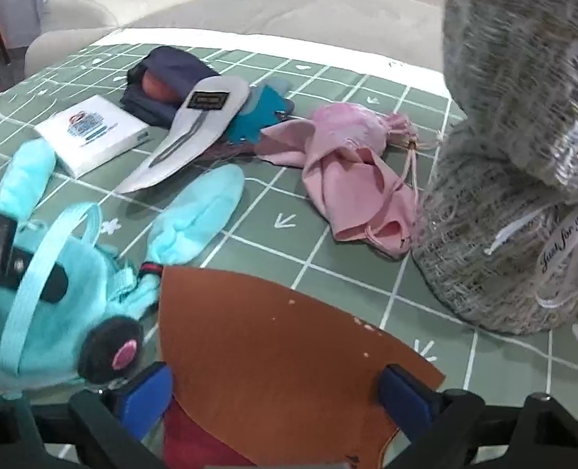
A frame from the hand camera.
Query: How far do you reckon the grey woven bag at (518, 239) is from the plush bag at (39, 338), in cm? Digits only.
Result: 19.5
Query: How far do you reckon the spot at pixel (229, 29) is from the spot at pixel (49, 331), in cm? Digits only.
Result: 55.3
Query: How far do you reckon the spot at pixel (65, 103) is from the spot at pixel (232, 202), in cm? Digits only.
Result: 27.7
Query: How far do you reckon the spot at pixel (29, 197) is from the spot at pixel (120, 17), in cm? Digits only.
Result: 69.4
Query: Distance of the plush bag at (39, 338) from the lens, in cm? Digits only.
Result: 13.1
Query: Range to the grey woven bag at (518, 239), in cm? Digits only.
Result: 13.5
